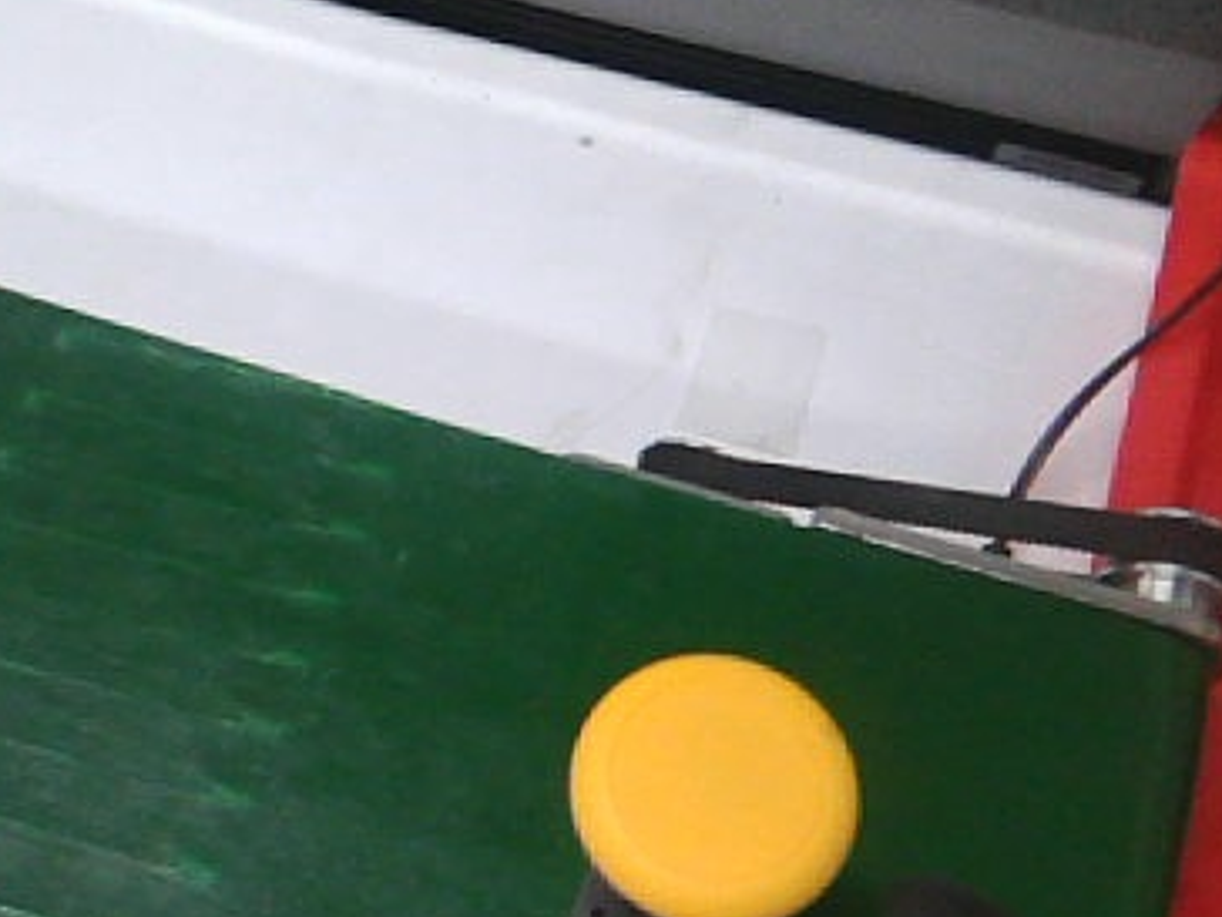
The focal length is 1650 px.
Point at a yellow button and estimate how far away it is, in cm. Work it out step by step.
Pixel: (713, 784)
Edges: (572, 794), (857, 794)
Apparent size = 857 − 572 = 285 px
Actual size ≈ 4.0 cm
Distance from the camera = focal length × actual size / apparent size = 1650 × 4.0 / 285 = 23.2 cm
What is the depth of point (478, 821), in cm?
29.8
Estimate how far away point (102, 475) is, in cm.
33.5
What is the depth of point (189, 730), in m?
0.309
